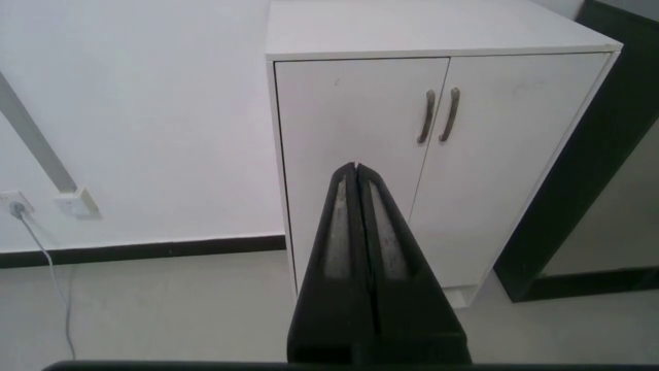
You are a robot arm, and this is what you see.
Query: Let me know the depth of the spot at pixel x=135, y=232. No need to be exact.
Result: Somewhere near 38 in.
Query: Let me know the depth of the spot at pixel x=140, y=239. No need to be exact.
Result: Somewhere near 38 in.
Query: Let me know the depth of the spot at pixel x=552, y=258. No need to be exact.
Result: Somewhere near 32 in.
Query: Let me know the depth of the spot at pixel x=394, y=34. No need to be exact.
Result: Somewhere near 17 in.
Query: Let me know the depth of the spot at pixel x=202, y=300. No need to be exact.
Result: Somewhere near 37 in.
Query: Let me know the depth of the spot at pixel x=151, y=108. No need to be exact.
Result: Somewhere near 28 in.
